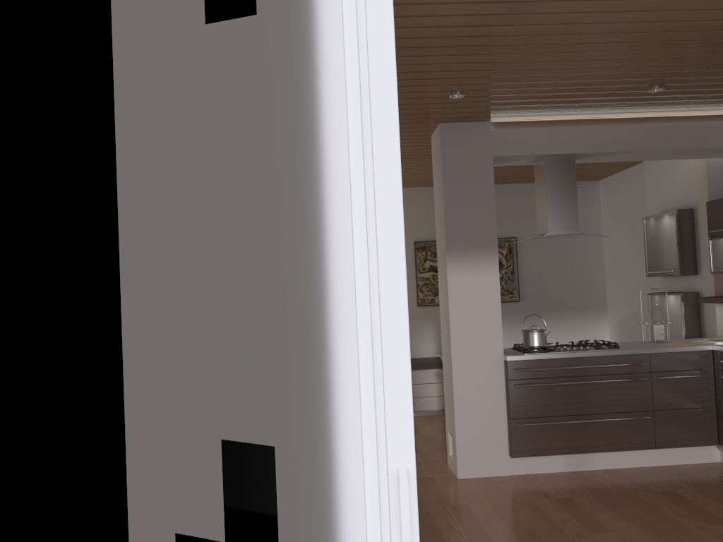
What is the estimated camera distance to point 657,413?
15.5ft

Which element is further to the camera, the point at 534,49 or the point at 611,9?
the point at 534,49

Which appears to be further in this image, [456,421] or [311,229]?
[456,421]

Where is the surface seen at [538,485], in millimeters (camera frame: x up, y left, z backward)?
(-1529, -1262, -4467)

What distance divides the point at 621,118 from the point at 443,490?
3.15m

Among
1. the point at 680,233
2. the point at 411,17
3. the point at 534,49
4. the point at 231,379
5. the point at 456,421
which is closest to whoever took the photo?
the point at 231,379

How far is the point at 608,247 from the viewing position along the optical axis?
25.3ft

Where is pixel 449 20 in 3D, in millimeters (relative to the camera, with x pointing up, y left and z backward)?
(1191, -417, -2970)

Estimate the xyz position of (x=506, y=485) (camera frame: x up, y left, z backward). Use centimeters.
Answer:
(-154, -104, -450)

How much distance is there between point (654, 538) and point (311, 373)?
3.07 meters

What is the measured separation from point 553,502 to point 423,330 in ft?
12.1

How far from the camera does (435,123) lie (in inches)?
190

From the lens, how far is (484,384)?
474cm

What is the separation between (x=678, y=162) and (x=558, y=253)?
2.18m

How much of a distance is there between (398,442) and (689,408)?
4.26 m

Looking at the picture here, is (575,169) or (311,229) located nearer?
(311,229)

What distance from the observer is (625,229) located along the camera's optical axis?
7248 mm

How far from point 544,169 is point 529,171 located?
7.02 feet

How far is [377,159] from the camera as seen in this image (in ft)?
4.28

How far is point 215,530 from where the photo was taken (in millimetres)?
1232

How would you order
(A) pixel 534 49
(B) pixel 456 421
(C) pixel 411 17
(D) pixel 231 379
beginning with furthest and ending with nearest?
(B) pixel 456 421
(A) pixel 534 49
(C) pixel 411 17
(D) pixel 231 379

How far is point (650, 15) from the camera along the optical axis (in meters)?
3.03

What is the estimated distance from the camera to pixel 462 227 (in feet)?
15.7
